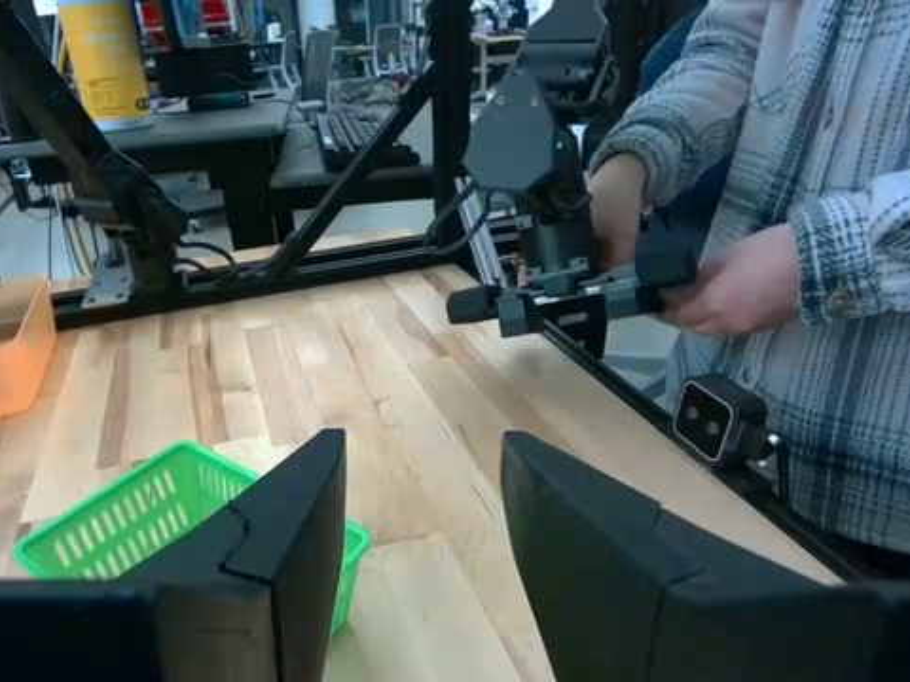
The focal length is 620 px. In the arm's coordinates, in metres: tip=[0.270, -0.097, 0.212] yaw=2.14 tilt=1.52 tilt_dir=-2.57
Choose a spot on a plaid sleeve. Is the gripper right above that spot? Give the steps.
Plaid sleeve: at (890, 243)
Where the gripper would land: below the picture
Offset right in the picture ≈ 0.263 m
Offset up in the picture ≈ 0.224 m
Picture right, in the arm's axes = (cos(yaw), sin(yaw)) = (cos(2.14), sin(2.14)) = (-0.539, 0.842)
Picture up, in the arm's axes = (-sin(yaw), cos(yaw)) = (-0.842, -0.539)
Move = offset right × picture right + offset up × picture up = 0.263 × (-0.539, 0.842) + 0.224 × (-0.842, -0.539) = (-0.330, 0.101) m
Target = tip + move = (0.270, -0.097) + (-0.330, 0.101) = (-0.060, 0.004) m
Length of the move = √((-0.330)² + 0.101²) = 0.345 m
Lined up (within 0.02 m)? 0.345 ≥ 0.02, so no
